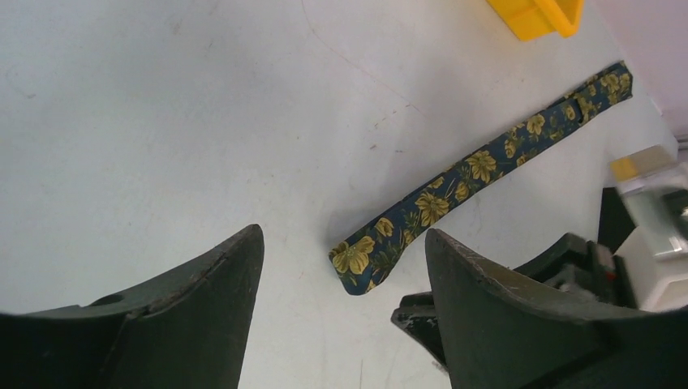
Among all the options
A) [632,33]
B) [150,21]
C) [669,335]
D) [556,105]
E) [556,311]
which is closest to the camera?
[669,335]

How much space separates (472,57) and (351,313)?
311 millimetres

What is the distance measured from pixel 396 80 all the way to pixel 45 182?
27.7 centimetres

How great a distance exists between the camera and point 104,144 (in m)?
0.206

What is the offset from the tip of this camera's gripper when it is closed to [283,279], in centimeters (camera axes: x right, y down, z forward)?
(-4.5, 4.6, 11.4)

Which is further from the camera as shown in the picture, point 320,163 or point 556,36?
point 556,36

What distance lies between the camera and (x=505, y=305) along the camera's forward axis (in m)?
0.074

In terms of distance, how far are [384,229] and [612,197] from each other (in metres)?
0.481

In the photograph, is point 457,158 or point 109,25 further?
point 457,158

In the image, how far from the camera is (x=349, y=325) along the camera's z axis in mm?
293

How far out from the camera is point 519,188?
436 mm

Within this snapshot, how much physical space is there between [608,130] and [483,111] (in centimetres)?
34.3

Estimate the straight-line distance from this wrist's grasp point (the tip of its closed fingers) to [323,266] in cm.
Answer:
14.0

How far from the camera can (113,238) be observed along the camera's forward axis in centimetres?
20.7

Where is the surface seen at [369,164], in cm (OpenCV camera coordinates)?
(2.1, -2.7, 31.1)

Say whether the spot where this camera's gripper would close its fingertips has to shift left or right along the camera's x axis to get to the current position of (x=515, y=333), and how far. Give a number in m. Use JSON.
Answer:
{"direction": "right", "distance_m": 0.037}

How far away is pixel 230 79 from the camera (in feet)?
0.814

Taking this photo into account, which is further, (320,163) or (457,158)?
(457,158)

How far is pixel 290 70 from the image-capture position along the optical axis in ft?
0.899

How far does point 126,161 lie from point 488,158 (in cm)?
34.0

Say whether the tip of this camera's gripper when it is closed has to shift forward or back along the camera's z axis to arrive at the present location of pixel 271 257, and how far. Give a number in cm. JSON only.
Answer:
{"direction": "forward", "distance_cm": 10.9}

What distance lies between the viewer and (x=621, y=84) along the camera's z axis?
60.0 centimetres

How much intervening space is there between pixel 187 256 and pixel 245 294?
4.92 inches

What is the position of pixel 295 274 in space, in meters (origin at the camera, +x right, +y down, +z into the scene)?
(-0.039, 0.061, 0.269)

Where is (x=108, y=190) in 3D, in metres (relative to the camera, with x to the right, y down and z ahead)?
(-0.142, -0.003, 0.206)

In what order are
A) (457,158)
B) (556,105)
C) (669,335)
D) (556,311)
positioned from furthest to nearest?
1. (556,105)
2. (457,158)
3. (556,311)
4. (669,335)

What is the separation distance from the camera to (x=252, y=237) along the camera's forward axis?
13.3cm
